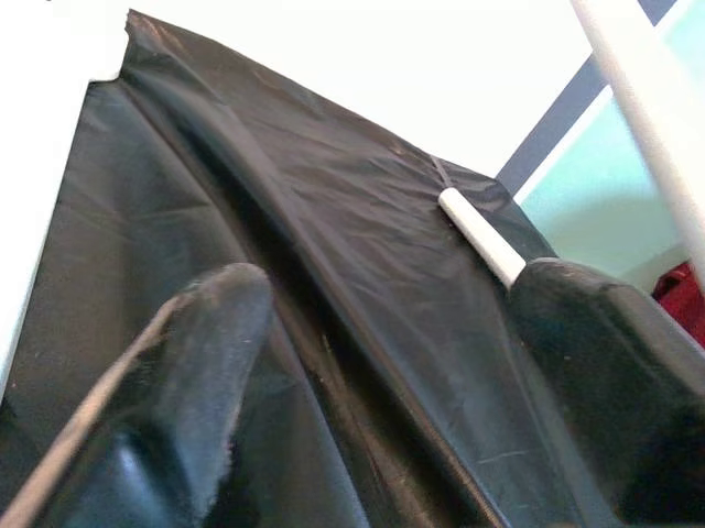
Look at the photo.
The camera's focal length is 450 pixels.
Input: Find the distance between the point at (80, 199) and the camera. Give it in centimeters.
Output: 21.9 cm
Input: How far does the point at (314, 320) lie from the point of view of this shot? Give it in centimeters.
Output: 23.7 cm
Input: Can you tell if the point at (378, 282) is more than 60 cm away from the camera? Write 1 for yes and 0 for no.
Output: 0
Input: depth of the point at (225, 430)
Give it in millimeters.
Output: 69 mm
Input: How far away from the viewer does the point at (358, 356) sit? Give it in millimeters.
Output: 234 mm
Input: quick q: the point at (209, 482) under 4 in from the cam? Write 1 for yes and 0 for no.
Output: 1
